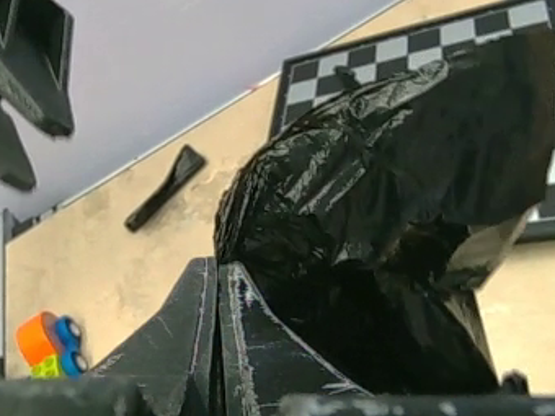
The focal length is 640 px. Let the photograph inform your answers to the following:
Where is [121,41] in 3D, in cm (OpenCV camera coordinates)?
(-19.9, -21.3, 80.3)

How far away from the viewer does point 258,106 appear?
31.92 inches

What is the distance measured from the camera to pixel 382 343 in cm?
14.5

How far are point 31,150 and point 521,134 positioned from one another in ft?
2.674

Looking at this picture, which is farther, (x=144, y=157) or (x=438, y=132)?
(x=144, y=157)

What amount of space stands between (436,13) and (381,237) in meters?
0.704

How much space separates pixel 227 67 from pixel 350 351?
0.768m

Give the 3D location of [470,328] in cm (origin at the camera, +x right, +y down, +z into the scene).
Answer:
(4.4, 2.8, 15.2)

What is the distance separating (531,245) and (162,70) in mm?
519

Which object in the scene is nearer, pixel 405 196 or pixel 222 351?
pixel 222 351

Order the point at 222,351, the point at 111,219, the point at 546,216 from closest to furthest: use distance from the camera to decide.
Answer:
the point at 222,351 → the point at 546,216 → the point at 111,219

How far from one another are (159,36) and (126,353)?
30.53 inches

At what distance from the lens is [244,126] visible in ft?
2.623

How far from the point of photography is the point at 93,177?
35.91 inches

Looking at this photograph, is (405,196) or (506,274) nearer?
(405,196)

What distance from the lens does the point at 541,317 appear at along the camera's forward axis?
19.66 inches

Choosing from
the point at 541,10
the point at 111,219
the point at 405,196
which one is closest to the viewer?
the point at 405,196

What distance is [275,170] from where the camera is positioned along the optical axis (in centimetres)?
14.5

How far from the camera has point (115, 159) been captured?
90.8 centimetres

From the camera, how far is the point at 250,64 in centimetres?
88.5

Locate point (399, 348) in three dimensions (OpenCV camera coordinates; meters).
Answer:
(0.027, 0.031, 0.145)

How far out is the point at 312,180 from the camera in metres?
0.143

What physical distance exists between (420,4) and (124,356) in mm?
793
